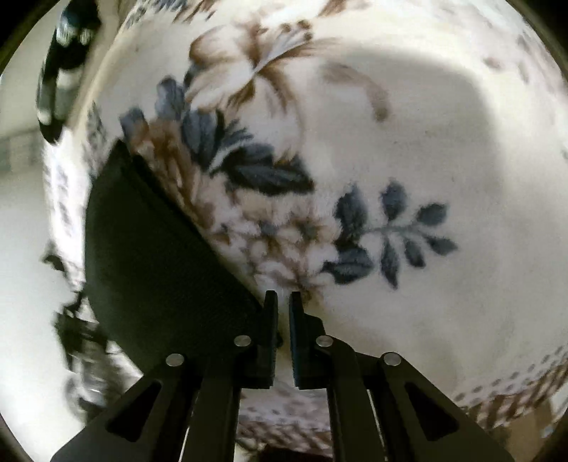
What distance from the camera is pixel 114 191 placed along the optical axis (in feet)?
0.536

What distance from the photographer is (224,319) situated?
0.147m

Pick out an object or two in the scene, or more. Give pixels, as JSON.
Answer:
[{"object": "floral blanket", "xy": [408, 160]}, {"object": "small dark knit garment", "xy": [149, 256]}]
